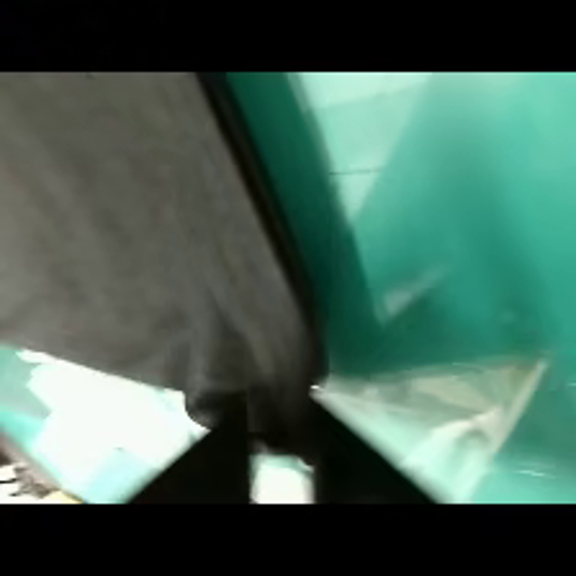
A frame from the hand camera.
* **the spot at pixel (243, 487) depth:** 4.5 inches
* **the spot at pixel (438, 135) to the spot at pixel (361, 456) dist:** 2.6 inches
* **3D dist the spot at pixel (412, 199) to the spot at pixel (415, 297):** 0.9 inches
* **distance camera to the spot at pixel (405, 271):** 4.5 inches
* **Euclidean the spot at pixel (243, 487)–the spot at pixel (405, 271):** 2.1 inches
* **far object the spot at pixel (438, 135) vs the spot at pixel (366, 466):** the spot at pixel (366, 466)
* **farther target (the spot at pixel (412, 199), the spot at pixel (361, 456)):** the spot at pixel (361, 456)
